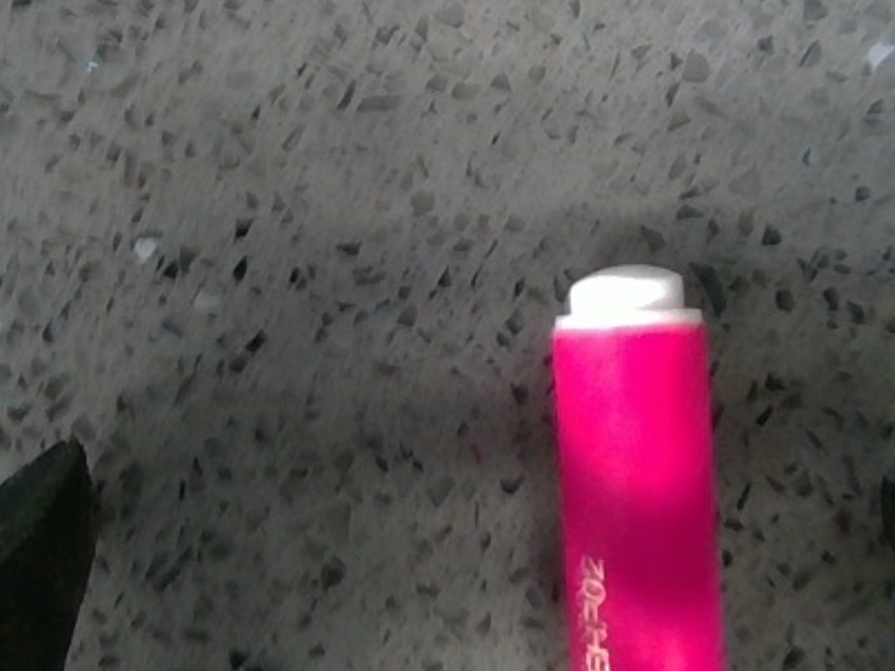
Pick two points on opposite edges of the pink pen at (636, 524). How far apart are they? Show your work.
Physical size ≈ 1.4 cm
Opposite edges: (561, 528), (714, 520)
Apparent size = √((714 - 561)² + (528 - 520)²) = 153 px
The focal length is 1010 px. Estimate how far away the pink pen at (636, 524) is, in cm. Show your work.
Depth = focal length × physical size / apparent size = 1010 × 1.4 / 153 = 9.2 cm
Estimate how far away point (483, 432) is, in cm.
10.5
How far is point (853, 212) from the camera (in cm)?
10.7
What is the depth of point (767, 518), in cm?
10.5
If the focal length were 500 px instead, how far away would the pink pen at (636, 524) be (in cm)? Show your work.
Depth = focal length × physical size / apparent size = 500 × 1.4 / 153 = 4.6 cm
